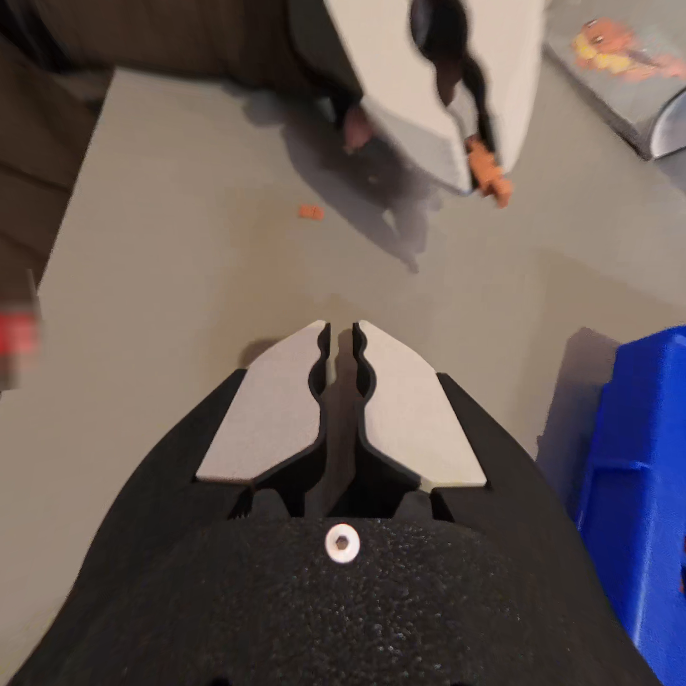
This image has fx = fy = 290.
### what is distance of the table at (185, 298) to the camera
(1) 0.314 metres
(2) 0.169 metres
(3) 0.580 metres
(4) 0.092 metres
(2)

### the depth at the spot at (24, 598)?
(1) 0.222 metres
(2) 0.123 metres
(2)

### What is the depth value of the spot at (223, 175)?
(1) 0.198 metres
(2) 0.292 metres
(3) 0.432 metres
(1)

### What's the range from the camera to the spot at (119, 485)?
(1) 0.139 metres
(2) 0.317 metres
(3) 0.210 metres
(4) 0.091 metres
(1)

### How far does the spot at (54, 17) lie from the point of view of this shot?
(1) 1.297 metres
(2) 0.703 metres
(3) 0.382 metres
(4) 0.207 metres
(4)

### What's the z-distance of the spot at (76, 488) from the camera?
(1) 0.137 metres
(2) 0.018 metres
(3) 0.035 metres
(4) 0.070 metres
(1)

### How far back from the lens is the spot at (217, 91)?
(1) 0.124 metres
(2) 0.221 metres
(3) 0.395 metres
(4) 0.703 metres
(2)

